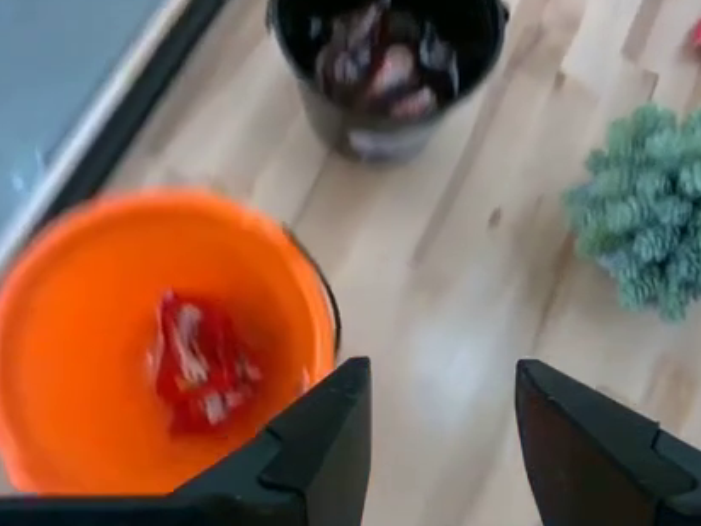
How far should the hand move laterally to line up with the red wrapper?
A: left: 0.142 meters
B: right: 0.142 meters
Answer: A
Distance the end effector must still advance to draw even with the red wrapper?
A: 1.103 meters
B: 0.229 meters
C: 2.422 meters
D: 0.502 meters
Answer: B
